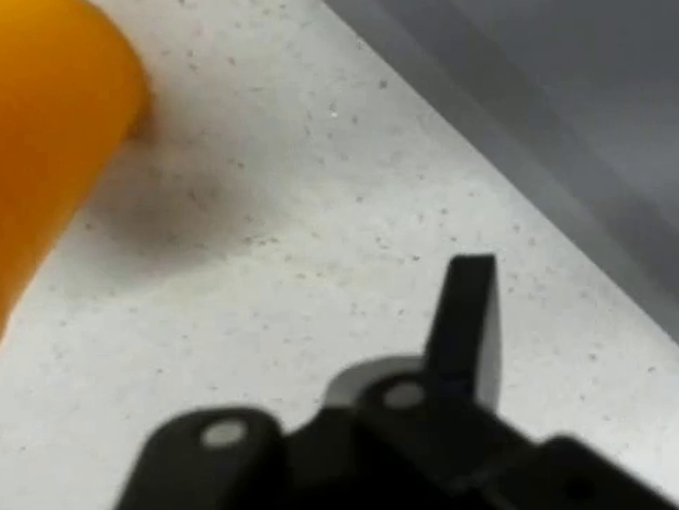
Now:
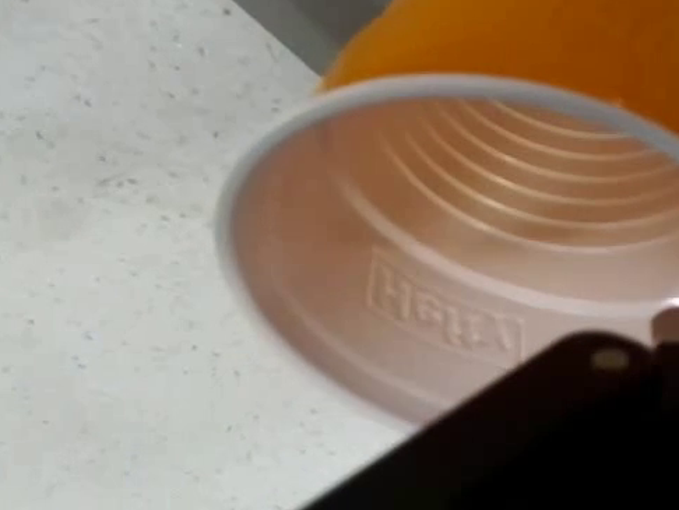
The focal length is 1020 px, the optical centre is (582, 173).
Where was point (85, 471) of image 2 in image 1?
out of view
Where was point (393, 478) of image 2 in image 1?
on the gripper
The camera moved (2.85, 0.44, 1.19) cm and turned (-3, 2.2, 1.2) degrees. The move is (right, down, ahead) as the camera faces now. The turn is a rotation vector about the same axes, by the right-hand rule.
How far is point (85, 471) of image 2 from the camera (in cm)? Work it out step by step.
In image 1: out of view, so can't triangulate
Depth by eye ≈ 44.7 cm
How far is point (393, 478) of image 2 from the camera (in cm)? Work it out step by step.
In image 1: it moves with the camera, so can't triangulate
Depth by eye ≈ 9.9 cm
